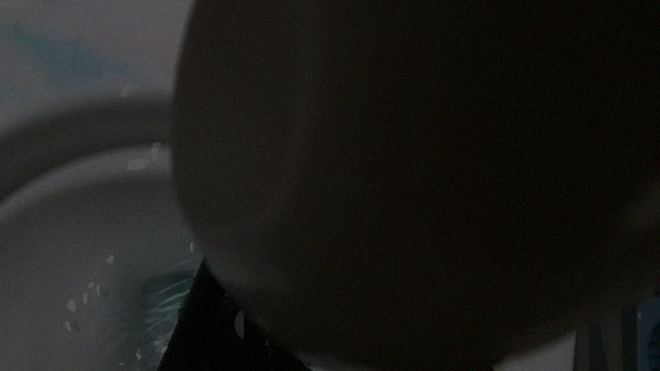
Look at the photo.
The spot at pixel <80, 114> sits 27cm from the camera.
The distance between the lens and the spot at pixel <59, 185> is 31cm.
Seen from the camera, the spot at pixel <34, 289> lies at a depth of 33cm.
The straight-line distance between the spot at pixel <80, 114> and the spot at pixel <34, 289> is 13cm.
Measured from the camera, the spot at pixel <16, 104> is 25cm away.
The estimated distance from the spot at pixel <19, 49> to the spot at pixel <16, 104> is 3cm.
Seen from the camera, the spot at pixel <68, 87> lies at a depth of 26cm.
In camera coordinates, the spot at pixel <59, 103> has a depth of 26cm.
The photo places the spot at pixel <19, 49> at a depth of 26cm.
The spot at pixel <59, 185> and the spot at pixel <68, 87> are 8cm apart.
